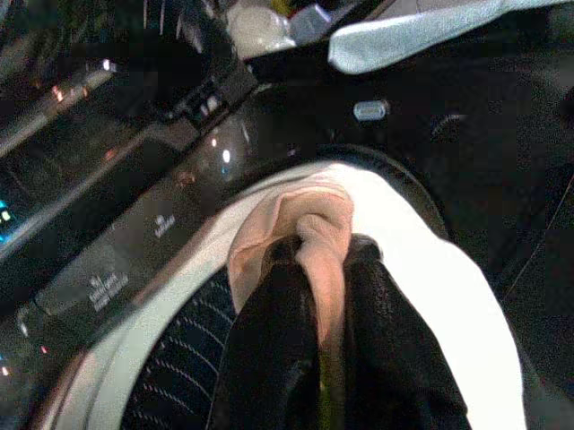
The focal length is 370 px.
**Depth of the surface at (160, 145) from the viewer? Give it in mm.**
Close to 368 millimetres.

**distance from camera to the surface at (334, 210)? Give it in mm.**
Maybe 90 millimetres.

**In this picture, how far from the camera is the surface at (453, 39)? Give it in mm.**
261 millimetres or so.

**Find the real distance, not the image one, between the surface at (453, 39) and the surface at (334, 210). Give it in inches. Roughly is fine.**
Best guess: 9 inches.

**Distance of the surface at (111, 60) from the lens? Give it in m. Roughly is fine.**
Looks like 0.31 metres.

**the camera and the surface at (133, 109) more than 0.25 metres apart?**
yes

